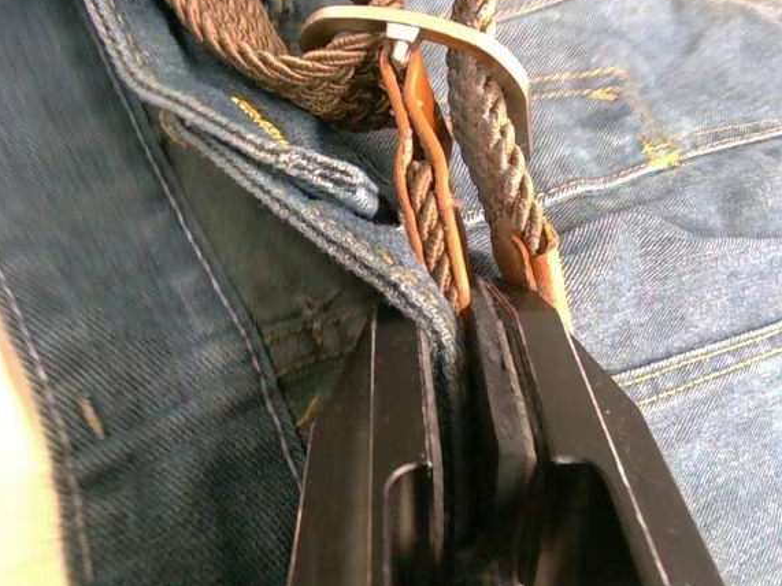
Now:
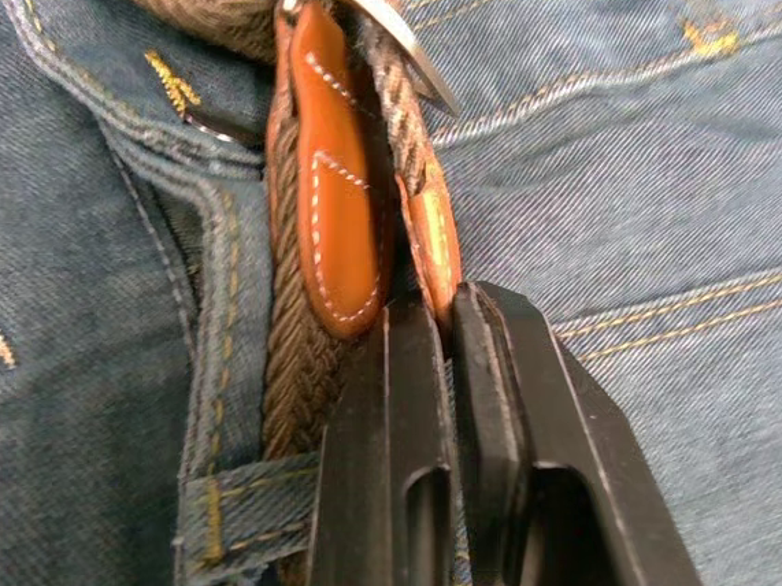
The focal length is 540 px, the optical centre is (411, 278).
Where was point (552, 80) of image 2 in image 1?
[560, 182]
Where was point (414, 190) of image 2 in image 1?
moved
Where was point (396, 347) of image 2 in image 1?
on the gripper
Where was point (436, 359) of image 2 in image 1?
on the gripper
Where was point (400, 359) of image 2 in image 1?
on the gripper
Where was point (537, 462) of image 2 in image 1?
on the gripper
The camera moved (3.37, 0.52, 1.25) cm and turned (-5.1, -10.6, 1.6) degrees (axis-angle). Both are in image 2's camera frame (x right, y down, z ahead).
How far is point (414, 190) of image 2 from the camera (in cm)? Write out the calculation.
In image 1: it moved, so can't triangulate
Estimated depth ≈ 8.8 cm
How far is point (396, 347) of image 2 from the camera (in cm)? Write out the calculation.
In image 1: it moves with the camera, so can't triangulate
Estimated depth ≈ 7.5 cm
